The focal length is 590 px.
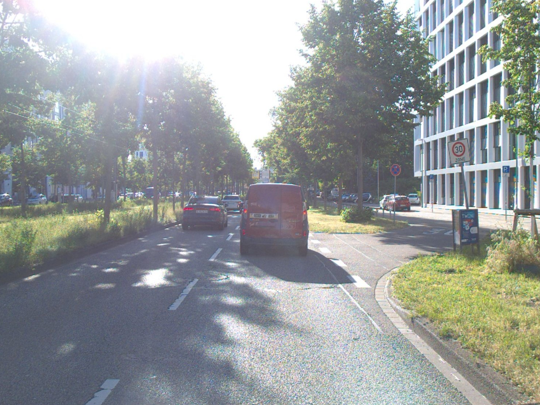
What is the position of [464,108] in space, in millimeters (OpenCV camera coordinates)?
(16950, -7786, 51176)

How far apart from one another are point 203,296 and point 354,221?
2157 cm

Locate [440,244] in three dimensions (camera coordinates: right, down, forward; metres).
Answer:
(5.44, 1.28, 18.83)

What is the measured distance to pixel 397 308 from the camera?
8149mm

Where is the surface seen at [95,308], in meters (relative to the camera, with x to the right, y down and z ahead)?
(-2.31, 1.34, 7.82)

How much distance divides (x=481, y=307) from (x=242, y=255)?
802 cm

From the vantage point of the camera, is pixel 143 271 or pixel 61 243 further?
pixel 61 243

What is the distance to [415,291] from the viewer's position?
342 inches

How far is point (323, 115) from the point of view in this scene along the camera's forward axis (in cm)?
2911

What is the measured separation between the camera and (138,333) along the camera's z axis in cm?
647

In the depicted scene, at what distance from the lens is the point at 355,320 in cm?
737

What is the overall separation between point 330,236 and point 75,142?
34864 millimetres

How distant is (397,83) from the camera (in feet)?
97.7

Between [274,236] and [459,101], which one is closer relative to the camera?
[274,236]

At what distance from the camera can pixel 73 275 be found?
427 inches

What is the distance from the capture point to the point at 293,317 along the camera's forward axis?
24.3 ft

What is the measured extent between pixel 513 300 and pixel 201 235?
14.4m

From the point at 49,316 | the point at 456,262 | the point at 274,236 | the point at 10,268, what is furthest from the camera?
the point at 274,236

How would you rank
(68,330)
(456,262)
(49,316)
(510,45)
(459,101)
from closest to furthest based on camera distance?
(68,330), (49,316), (510,45), (456,262), (459,101)

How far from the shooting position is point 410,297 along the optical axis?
8153 millimetres

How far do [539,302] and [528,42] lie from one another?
4.77 metres

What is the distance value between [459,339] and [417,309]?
1437 mm

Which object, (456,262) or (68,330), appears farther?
(456,262)
